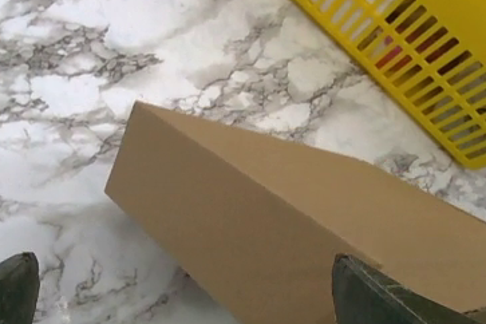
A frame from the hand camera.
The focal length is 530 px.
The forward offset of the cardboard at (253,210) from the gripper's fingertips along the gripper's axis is 65mm.
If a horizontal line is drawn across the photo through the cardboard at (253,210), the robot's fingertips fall below it.
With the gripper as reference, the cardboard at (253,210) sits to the right.
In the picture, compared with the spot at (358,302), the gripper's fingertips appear higher.
